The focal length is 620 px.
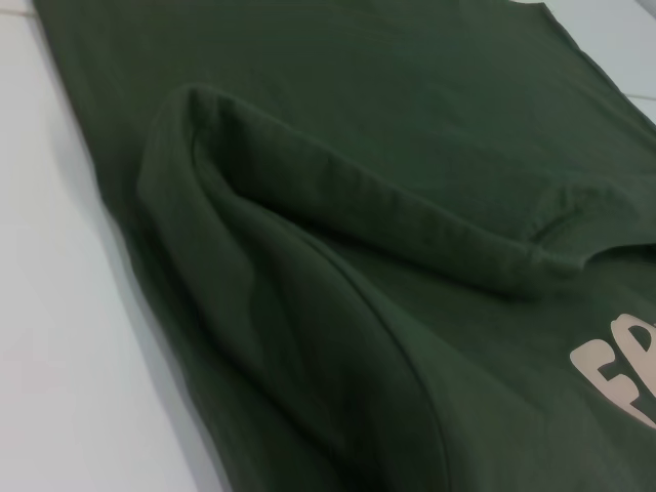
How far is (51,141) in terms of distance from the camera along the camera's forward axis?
243 millimetres

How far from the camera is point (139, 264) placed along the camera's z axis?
22.2cm

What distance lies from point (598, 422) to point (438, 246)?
3.91 inches

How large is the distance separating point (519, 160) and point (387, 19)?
0.473 feet

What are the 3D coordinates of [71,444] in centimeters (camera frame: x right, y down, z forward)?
(-7.0, 5.4, 17.6)

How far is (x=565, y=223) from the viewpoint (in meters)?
0.364

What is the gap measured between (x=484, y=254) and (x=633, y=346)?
0.096 m

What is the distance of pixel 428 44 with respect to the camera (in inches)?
17.97

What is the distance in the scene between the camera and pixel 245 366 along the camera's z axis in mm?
209

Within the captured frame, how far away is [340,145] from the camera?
323mm

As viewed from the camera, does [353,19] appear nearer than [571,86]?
Yes

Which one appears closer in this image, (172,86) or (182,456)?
(182,456)

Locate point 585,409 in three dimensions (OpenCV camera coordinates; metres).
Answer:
(0.112, 0.068, 0.266)

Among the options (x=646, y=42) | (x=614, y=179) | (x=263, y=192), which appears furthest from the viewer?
(x=646, y=42)

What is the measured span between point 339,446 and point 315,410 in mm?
14

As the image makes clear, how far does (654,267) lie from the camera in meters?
0.384

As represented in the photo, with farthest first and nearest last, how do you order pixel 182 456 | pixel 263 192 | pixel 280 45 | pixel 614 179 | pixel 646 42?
1. pixel 646 42
2. pixel 614 179
3. pixel 280 45
4. pixel 263 192
5. pixel 182 456

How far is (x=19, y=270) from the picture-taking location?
0.665ft

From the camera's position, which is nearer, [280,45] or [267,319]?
[267,319]

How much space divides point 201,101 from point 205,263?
61 mm

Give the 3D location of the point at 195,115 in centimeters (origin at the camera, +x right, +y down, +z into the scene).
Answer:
(-4.6, -5.0, 23.2)

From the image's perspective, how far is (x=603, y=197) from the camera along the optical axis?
0.401 m

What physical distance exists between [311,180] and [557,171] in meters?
0.222
